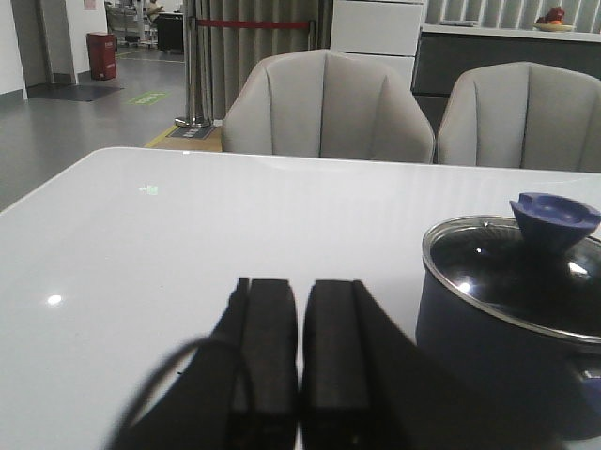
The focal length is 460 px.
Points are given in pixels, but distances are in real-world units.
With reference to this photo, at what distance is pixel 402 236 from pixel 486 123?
2.204ft

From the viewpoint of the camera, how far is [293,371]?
0.08m

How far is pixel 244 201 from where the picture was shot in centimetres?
66.9

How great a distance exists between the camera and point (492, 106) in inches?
44.43

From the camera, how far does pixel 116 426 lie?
30.5 cm

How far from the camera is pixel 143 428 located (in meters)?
0.06

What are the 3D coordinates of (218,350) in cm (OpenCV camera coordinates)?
(-1.5, 2.6, 8.2)

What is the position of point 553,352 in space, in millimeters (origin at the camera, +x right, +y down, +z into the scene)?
(147, 87, 271)

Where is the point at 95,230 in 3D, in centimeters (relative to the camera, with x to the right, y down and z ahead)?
(-24.8, 3.1, 55.9)

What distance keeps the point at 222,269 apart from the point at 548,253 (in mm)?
311

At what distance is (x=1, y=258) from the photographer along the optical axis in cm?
49.0

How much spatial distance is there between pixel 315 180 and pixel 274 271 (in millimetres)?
297

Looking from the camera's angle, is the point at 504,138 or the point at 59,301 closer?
the point at 59,301

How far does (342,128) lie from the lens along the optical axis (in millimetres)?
1145

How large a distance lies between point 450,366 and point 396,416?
0.29m

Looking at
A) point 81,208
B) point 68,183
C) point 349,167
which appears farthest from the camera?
point 349,167

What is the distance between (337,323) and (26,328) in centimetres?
38.8

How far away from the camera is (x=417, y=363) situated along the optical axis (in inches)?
3.04

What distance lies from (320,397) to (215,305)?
0.37m

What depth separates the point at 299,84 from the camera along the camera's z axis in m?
1.13

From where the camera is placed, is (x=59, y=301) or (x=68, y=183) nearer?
(x=59, y=301)

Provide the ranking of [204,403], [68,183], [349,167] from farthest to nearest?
[349,167]
[68,183]
[204,403]

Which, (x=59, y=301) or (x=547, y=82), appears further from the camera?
(x=547, y=82)
